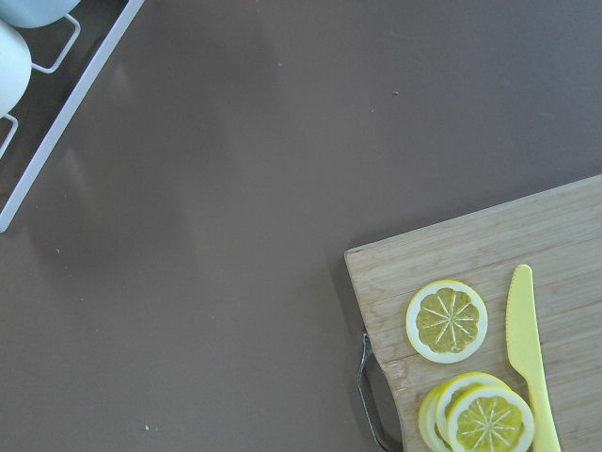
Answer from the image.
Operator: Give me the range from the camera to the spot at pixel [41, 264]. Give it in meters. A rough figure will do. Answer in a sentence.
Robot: The spot at pixel [41, 264] appears at a camera distance of 0.34 m.
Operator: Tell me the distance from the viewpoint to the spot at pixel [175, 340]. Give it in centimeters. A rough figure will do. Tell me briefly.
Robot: The depth of the spot at pixel [175, 340] is 34 cm.
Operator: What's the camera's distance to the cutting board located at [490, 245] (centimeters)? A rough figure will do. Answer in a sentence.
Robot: The depth of the cutting board located at [490, 245] is 31 cm.
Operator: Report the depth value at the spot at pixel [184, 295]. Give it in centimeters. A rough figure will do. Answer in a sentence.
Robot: From the lens, the spot at pixel [184, 295] is about 34 cm away.
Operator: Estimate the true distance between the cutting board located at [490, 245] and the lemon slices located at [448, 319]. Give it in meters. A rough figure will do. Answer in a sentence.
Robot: The distance separating the cutting board located at [490, 245] and the lemon slices located at [448, 319] is roughly 0.06 m.
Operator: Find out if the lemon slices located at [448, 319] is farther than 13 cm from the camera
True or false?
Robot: True
